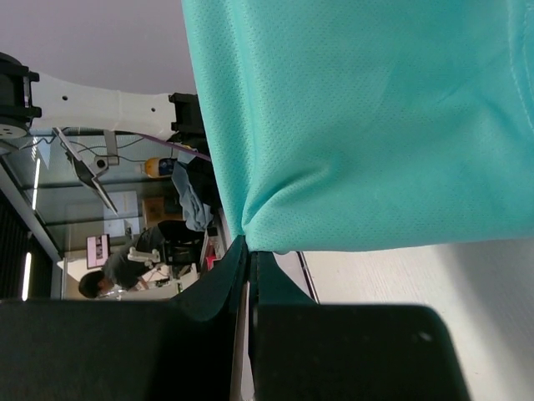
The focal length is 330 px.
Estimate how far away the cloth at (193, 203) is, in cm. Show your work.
Physical size ≈ 21.3 cm
Endpoints: (181, 163), (202, 230)
Size in the image = sqrt((202 - 181)^2 + (230 - 163)^2) = 70 px
Distance = focal length * physical size / size in the image = 330 * 21.3 / 70 = 100.4 cm
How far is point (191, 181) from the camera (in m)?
0.836
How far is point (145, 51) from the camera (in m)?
0.773
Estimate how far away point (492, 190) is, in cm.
13.8
